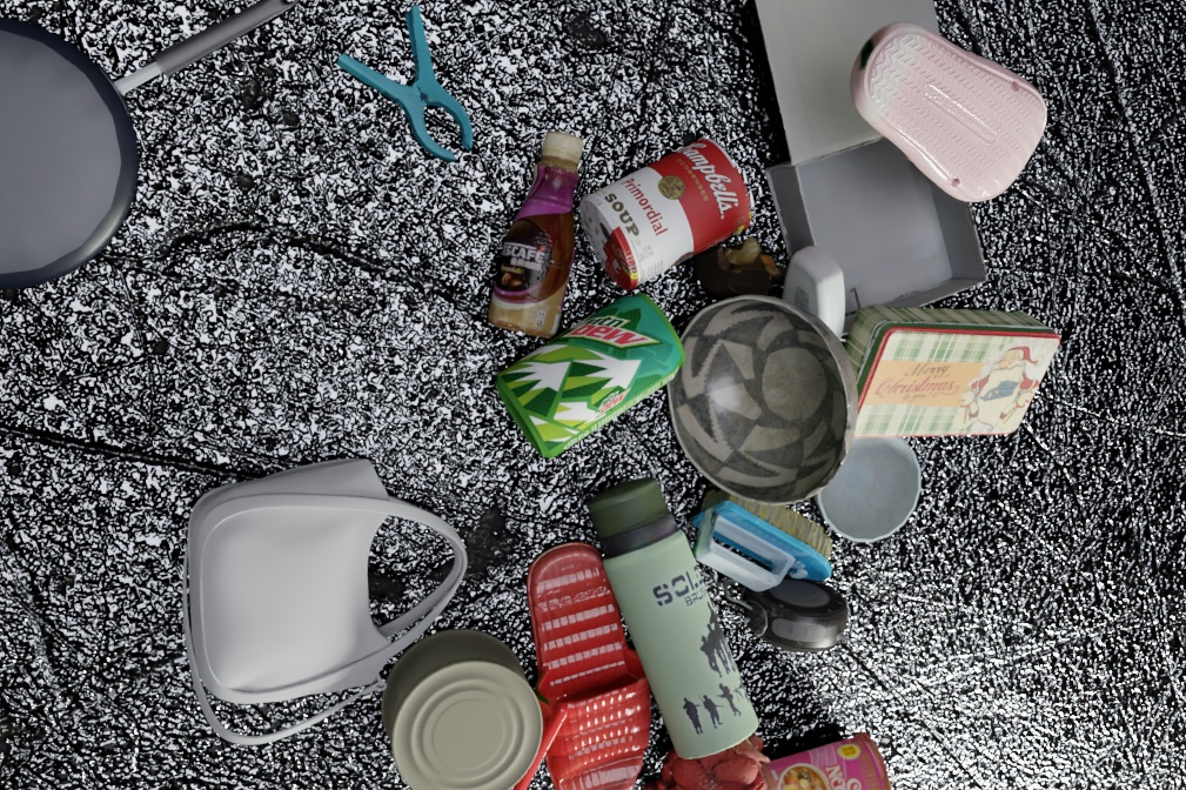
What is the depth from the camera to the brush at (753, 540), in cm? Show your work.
Opposite edges: (693, 522), (831, 554)
True size across the view ~ 12.7 cm
Apparent size = sqrt((831 - 693)**2 + (554 - 522)**2) = 142 px
Focal length ~ 1080 px
Distance = focal length * true size / apparent size = 1080 * 12.7 / 142 = 96.6 cm
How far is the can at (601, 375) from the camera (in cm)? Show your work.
Opposite edges: (514, 421), (671, 323)
True size across the view ~ 15.4 cm
Apparent size = sqrt((671 - 514)**2 + (421 - 323)**2) = 185 px
Distance = focal length * true size / apparent size = 1080 * 15.4 / 185 = 89.9 cm
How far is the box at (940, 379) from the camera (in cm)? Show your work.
Opposite edges: (846, 343), (1059, 343)
True size across the view ~ 19.3 cm
Apparent size = 1059 - 846 = 213 px
Distance = focal length * true size / apparent size = 1080 * 19.3 / 213 = 97.9 cm
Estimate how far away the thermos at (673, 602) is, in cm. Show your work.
Opposite edges: (616, 485), (722, 752)
True size across the view ~ 24.7 cm
Apparent size = sqrt((722 - 616)**2 + (752 - 485)**2) = 287 px
Distance = focal length * true size / apparent size = 1080 * 24.7 / 287 = 92.9 cm
